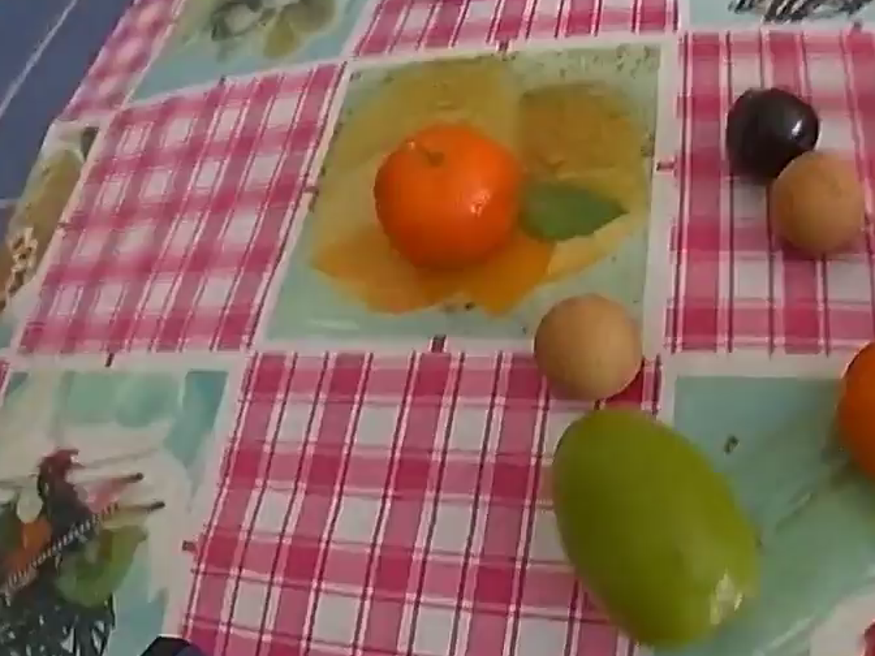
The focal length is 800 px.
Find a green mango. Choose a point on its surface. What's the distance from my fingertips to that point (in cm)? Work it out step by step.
Where the fingertips would meet: pixel (538, 619), depth: about 13.1 cm
Green mango: pixel (659, 542), depth: about 15.1 cm
Forward = object depth - fingertip depth = 15.1 - 13.1 = 2.0 cm
Right of the fingertips: about 2.3 cm
Down from the fingertips: about -1.0 cm
Total distance = sqrt(forward^2 + right^2 + down^2) = sqrt(2.0^2 + 2.3^2 + (-1.0)^2) = 3.2 cm
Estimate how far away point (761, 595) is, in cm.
17.2
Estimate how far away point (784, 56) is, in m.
0.234
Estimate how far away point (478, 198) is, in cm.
20.4
